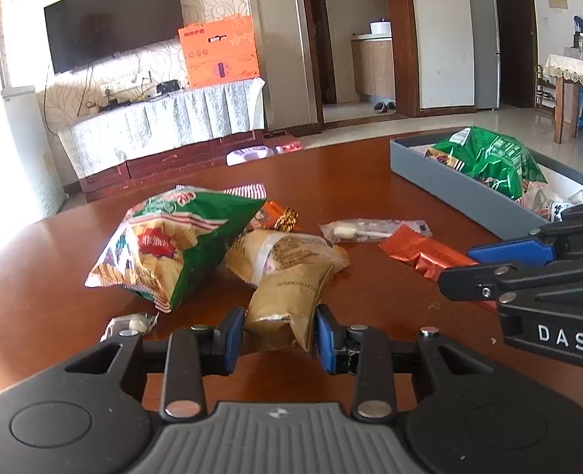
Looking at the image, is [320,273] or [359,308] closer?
[320,273]

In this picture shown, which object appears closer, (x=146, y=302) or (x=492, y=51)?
(x=146, y=302)

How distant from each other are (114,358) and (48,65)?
96.31 inches

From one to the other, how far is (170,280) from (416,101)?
10.014 feet

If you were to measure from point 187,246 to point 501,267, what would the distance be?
7.58 inches

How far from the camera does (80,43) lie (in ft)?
4.819

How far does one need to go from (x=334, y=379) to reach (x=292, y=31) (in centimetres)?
239.3

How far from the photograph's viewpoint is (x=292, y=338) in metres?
0.137

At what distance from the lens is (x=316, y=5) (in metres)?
3.033

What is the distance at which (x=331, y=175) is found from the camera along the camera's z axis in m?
0.418

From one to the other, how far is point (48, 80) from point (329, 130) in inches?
86.04

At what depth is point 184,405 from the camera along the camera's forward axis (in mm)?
62

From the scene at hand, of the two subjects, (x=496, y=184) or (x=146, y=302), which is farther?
(x=496, y=184)

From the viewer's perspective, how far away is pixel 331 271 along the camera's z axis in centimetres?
16.4

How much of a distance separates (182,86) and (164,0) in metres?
0.636

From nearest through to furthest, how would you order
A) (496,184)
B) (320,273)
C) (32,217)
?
(320,273) → (496,184) → (32,217)

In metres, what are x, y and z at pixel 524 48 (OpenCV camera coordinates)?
(3.282, -2.607, 3.023)

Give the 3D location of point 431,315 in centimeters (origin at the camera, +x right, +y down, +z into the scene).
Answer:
(9.4, 5.3, 19.9)

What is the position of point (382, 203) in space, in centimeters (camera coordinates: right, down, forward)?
(9.8, -3.6, 33.7)

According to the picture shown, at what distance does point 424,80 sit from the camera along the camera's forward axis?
2569 millimetres

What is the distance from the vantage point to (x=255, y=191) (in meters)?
0.395

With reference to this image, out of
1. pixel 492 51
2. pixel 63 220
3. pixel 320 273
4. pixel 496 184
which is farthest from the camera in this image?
pixel 492 51

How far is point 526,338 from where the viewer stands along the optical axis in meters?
0.094
